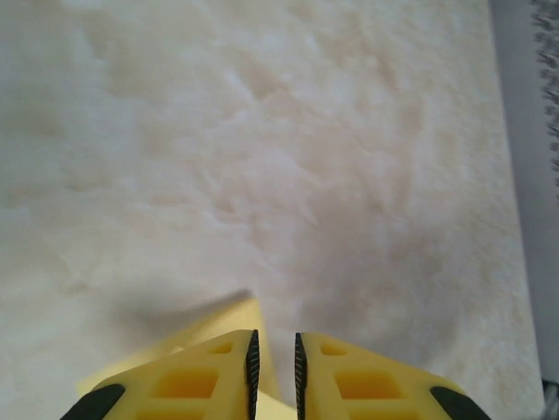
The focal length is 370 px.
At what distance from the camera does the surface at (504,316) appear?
roughly 48.6 centimeters
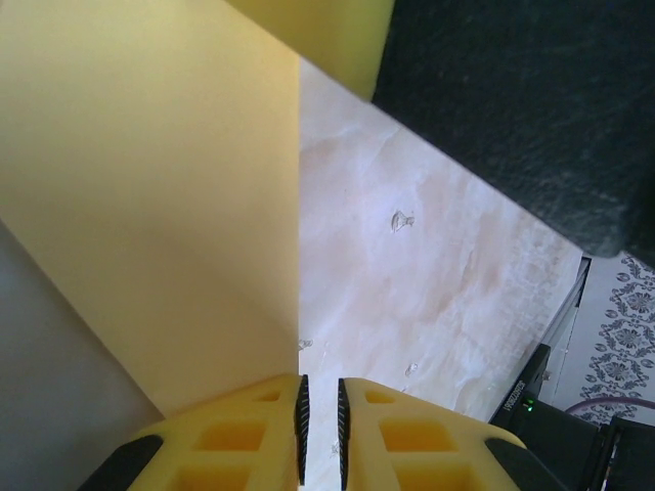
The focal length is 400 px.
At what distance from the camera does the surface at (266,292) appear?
roughly 8.9 centimeters
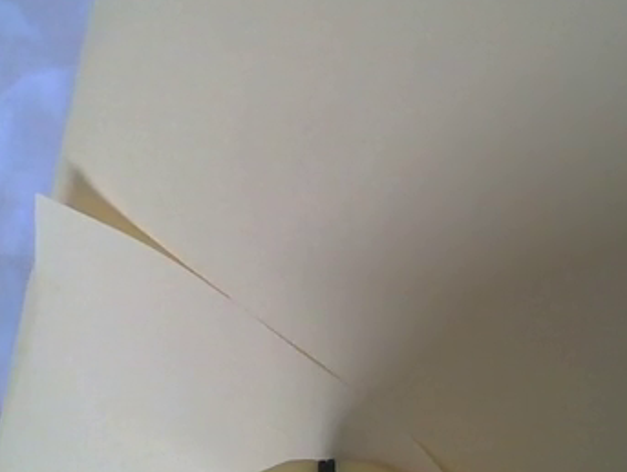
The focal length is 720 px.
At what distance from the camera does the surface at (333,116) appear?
roughly 8.4 centimeters
